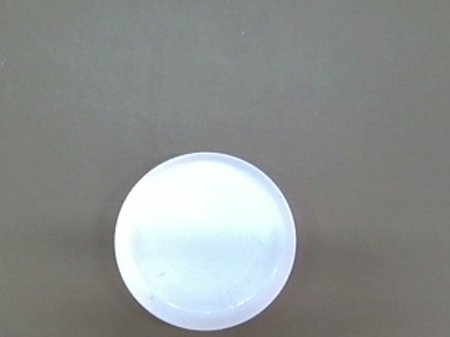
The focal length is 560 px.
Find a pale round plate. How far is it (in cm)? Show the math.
Position in the image: (204, 223)
Edge pixels: (114, 241), (294, 241)
Span in the image = 294 - 114 = 180 px
Real span ~ 18.4 cm
Depth = focal length * real span / span in the image = 560 * 18.4 / 180 = 57.2 cm
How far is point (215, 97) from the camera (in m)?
0.56
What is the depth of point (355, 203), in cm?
58.2
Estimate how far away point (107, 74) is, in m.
0.56
